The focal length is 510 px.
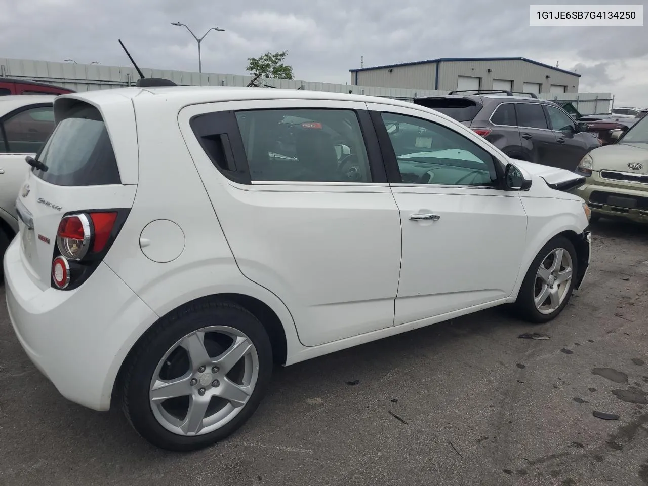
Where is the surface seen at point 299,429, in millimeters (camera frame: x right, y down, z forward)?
(-129, 978, 2691)

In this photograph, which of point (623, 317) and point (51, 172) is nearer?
point (51, 172)

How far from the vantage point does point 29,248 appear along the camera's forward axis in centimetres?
252

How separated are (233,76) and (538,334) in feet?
52.9

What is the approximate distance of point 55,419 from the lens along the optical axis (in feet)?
8.95

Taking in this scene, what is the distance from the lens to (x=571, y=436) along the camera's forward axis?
2643 mm

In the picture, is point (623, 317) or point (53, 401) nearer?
point (53, 401)

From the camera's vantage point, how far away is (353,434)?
2652mm

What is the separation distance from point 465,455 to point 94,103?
2414 mm

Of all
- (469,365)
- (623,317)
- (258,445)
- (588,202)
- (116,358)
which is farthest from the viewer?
(588,202)

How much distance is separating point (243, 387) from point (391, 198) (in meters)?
1.30

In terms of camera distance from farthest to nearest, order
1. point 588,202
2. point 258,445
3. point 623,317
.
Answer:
point 588,202
point 623,317
point 258,445

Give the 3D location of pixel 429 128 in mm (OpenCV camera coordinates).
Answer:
(684, -740, 3328)

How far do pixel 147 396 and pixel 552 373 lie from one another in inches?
97.3

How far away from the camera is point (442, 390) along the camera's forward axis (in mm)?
3068

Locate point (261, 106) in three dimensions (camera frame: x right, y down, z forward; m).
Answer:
(-0.32, -0.69, 2.60)

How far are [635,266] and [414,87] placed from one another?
42472 mm

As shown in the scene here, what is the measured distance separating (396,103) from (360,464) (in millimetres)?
2068

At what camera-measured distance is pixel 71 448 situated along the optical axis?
98.7 inches

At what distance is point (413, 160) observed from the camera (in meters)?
3.24

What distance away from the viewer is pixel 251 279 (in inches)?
95.5

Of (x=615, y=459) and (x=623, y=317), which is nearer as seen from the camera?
(x=615, y=459)

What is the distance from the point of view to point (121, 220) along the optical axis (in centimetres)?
213
